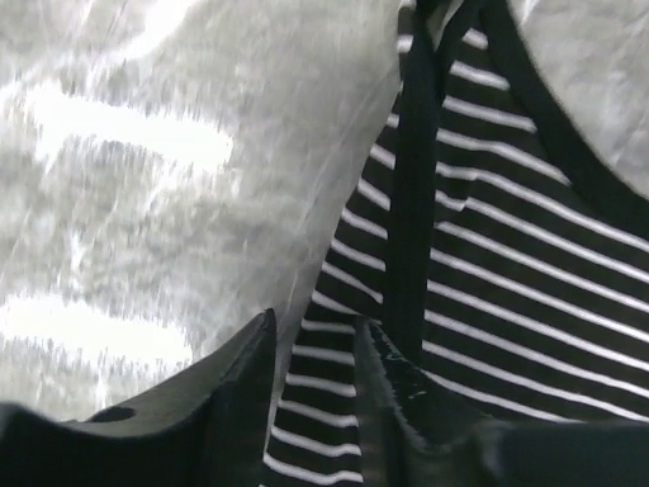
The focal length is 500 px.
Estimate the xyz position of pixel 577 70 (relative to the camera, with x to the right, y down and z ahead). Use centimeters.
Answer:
(7.6, -5.2, 15.0)

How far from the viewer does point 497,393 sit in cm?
16.4

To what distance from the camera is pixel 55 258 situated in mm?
145

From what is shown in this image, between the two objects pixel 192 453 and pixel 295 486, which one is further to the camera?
pixel 295 486

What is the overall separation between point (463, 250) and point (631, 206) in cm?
5.7

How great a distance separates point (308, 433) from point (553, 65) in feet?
0.45

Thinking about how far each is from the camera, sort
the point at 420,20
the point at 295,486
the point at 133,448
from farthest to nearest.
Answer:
the point at 295,486
the point at 420,20
the point at 133,448

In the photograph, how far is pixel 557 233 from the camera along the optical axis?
15.6 centimetres

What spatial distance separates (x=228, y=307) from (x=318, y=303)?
28 millimetres

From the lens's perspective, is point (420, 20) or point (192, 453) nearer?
point (192, 453)

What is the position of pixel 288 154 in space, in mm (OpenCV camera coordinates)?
(-10, -26, 146)

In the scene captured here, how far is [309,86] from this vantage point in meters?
0.14

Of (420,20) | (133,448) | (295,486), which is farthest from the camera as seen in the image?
(295,486)

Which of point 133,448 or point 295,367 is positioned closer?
point 133,448

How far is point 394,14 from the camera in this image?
5.60 inches

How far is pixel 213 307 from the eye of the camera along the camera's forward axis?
5.98 inches

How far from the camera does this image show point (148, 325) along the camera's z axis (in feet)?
0.49

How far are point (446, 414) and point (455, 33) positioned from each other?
110 mm

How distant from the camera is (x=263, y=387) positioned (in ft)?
0.37

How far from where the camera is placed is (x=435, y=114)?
143mm

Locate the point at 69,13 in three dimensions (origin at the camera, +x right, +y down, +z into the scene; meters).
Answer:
(-0.068, -0.061, 0.134)

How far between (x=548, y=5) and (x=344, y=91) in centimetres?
6.5
